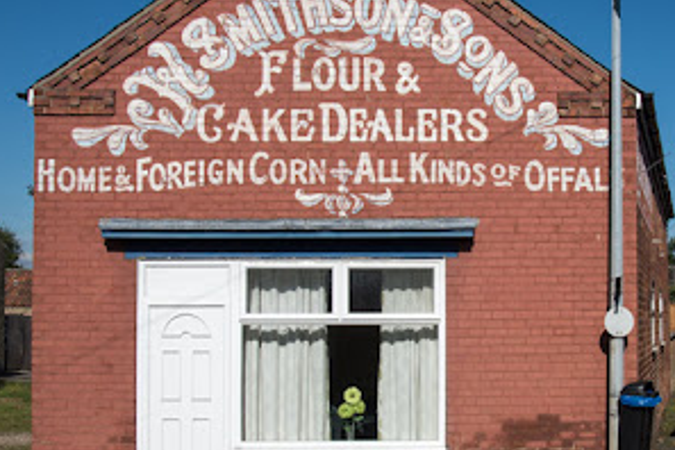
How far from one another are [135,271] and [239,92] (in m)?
2.44

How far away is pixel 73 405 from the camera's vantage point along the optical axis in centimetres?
1108

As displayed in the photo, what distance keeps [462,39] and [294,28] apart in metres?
2.00

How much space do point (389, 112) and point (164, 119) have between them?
265cm

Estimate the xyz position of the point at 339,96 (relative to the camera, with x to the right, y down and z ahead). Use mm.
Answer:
(50, -1515, 11039)

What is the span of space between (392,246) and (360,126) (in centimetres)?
147

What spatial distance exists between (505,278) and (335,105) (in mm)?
2871

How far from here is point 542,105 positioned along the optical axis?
35.0 feet

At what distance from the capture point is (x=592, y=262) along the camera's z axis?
34.2 ft

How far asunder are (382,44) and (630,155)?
3.27m

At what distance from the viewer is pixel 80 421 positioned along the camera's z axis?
11.0m

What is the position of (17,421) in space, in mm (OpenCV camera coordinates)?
(-6658, 4171, 20243)

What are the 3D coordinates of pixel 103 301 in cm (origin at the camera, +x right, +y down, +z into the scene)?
(-269, 90, 1116)

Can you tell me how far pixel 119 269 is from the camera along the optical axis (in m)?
11.2

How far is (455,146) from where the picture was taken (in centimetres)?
1079

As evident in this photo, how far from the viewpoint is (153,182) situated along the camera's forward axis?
11.2m

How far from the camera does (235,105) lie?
11.2 metres

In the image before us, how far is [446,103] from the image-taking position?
10848mm
